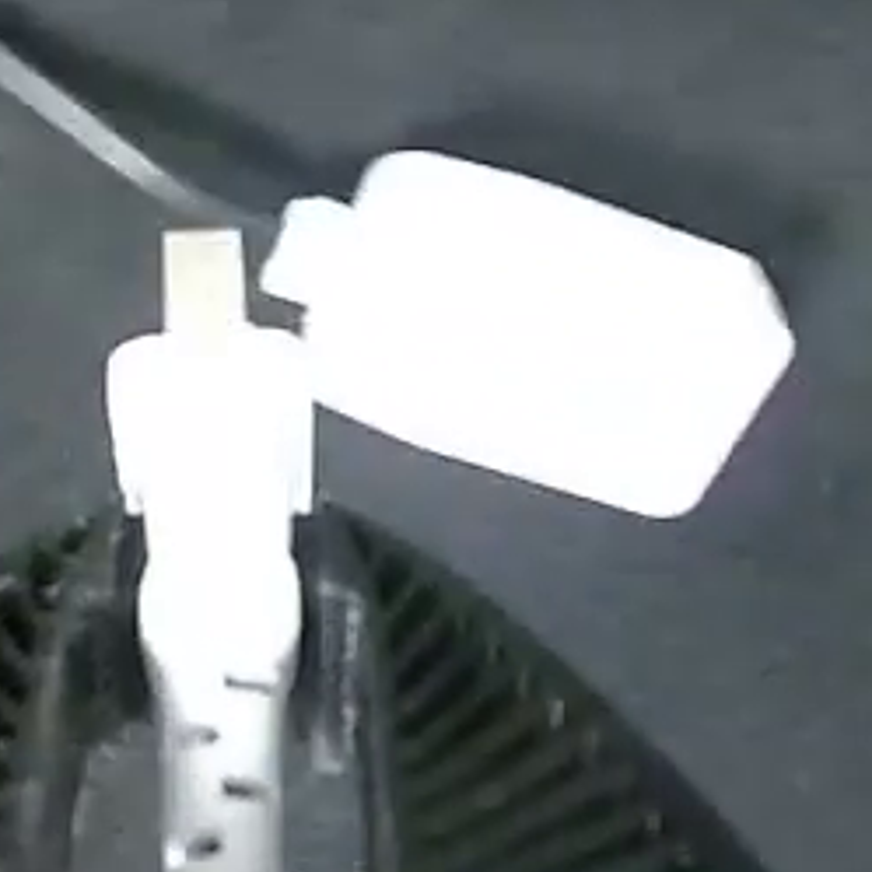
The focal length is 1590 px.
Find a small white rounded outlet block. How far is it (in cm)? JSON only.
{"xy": [548, 334], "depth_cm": 17.8}
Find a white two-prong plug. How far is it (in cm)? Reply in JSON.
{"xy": [208, 436], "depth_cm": 11.7}
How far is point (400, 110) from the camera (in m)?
0.183
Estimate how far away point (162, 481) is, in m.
0.118
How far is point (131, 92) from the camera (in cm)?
18.4
